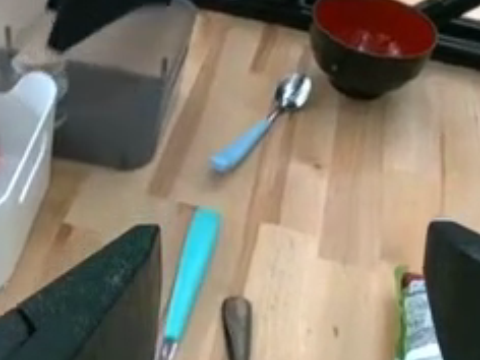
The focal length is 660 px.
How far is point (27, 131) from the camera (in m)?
0.46
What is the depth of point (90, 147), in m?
0.49
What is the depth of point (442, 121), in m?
0.60
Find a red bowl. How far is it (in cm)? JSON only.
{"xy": [379, 33], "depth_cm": 63.1}
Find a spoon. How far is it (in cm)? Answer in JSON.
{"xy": [297, 86], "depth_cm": 59.6}
